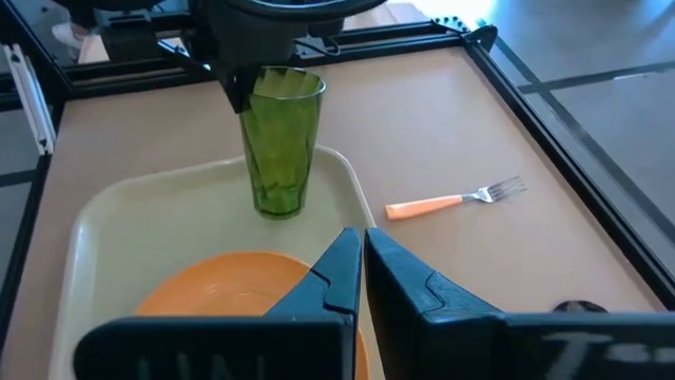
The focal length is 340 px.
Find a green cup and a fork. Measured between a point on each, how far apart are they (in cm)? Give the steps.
Green cup: at (280, 120), depth ≈ 33.1 cm
Fork: at (488, 194), depth ≈ 50.4 cm
Gap in the image plane ≈ 28.9 cm
Depth gap = 50.4 - 33.1 = 17.3 cm
Total distance = sqrt(gap in the image plane^2 + depth gap^2) = sqrt(28.9^2 + 17.3^2) = 33.7 cm
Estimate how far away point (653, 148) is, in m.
2.023
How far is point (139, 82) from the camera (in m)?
0.624
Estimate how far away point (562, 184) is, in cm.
51.7
